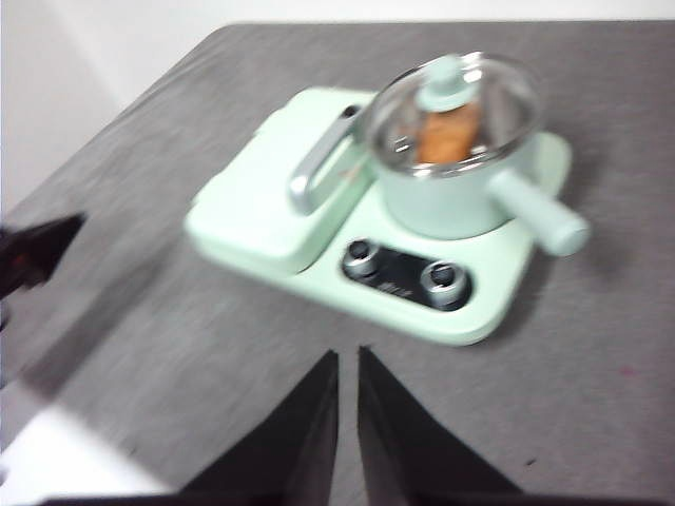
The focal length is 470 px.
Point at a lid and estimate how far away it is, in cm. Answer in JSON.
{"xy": [456, 113], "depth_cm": 40.7}
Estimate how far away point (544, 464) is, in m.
0.361
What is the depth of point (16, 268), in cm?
48.3
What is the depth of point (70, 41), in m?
1.300
